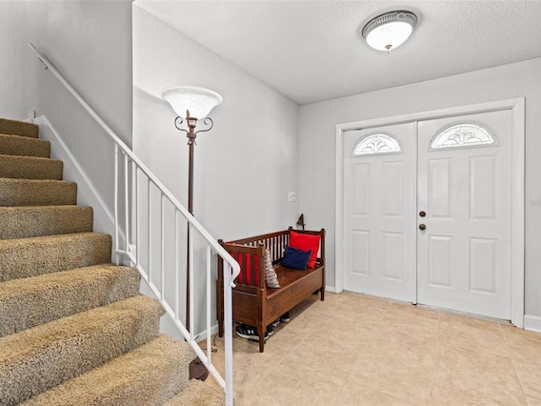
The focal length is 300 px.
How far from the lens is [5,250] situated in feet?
4.93

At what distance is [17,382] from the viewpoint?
1109 mm

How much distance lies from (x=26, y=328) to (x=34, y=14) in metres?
2.88

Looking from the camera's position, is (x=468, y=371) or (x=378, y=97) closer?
(x=468, y=371)

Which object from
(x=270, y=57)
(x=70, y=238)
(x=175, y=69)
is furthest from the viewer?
(x=270, y=57)

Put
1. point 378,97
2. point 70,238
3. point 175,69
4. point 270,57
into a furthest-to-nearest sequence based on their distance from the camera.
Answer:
point 378,97, point 270,57, point 175,69, point 70,238

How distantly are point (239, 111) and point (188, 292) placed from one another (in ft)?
5.89

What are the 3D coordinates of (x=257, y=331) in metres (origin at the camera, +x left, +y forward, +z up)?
(0.11, 2.36, -1.02)

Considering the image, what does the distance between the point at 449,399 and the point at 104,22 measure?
132 inches

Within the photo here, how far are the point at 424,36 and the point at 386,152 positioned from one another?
1380 mm

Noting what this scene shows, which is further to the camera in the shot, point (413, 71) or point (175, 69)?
point (413, 71)

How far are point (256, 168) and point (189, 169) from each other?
1137mm

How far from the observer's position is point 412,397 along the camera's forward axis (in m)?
1.80

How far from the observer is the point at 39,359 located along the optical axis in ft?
3.84

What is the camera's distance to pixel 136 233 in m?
1.87

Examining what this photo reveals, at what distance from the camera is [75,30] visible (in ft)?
7.61

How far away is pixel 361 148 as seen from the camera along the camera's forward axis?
148 inches

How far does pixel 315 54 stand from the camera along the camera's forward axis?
2702 millimetres

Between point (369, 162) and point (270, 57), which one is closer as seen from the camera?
point (270, 57)

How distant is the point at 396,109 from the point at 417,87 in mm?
295

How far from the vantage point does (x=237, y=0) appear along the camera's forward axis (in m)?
1.97

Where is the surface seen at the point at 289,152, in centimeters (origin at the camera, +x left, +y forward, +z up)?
(-23, 385, 64)

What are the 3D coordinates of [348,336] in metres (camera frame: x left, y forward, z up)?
(-0.65, 2.56, -1.14)
